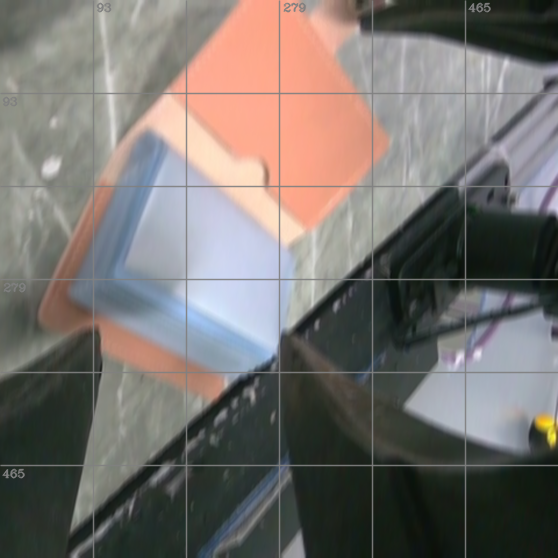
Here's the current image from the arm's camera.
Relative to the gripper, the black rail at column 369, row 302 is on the right.
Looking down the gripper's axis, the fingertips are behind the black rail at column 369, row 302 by 11.8 cm.
